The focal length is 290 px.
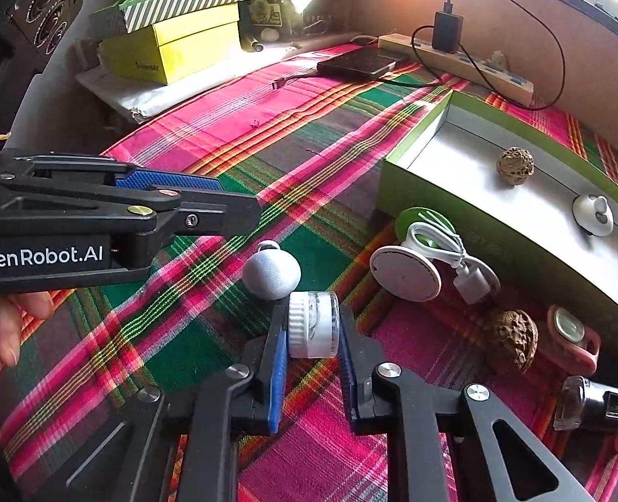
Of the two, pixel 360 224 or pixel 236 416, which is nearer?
pixel 236 416

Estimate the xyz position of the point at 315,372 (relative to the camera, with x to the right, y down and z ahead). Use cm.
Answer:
(0.3, 5.2, 11.7)

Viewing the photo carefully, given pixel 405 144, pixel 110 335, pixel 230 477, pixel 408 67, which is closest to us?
pixel 230 477

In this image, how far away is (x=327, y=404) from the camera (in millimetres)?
108

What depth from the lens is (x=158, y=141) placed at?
23.1 centimetres

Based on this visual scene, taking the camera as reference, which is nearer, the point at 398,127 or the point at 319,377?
the point at 319,377

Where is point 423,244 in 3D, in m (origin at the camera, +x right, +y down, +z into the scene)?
(0.051, -0.003, 0.122)

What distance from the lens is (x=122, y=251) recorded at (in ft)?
0.21

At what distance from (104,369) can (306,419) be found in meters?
0.10

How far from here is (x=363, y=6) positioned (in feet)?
1.44

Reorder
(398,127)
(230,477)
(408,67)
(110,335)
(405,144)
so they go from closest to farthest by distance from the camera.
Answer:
(230,477)
(110,335)
(405,144)
(398,127)
(408,67)

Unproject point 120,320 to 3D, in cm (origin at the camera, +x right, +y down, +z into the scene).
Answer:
(-10.1, 3.8, 13.0)

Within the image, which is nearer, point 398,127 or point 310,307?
point 310,307

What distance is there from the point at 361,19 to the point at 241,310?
628mm

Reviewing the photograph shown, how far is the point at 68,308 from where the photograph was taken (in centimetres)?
13.2

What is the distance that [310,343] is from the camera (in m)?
0.10

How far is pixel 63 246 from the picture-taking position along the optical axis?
48 mm

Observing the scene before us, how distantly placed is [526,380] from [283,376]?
0.389 feet

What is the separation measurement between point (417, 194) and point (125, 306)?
16.7 cm

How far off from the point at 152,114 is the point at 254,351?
0.33 metres

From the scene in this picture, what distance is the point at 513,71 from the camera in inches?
13.42

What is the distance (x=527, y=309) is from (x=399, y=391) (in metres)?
0.11

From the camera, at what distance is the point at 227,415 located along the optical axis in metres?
0.06
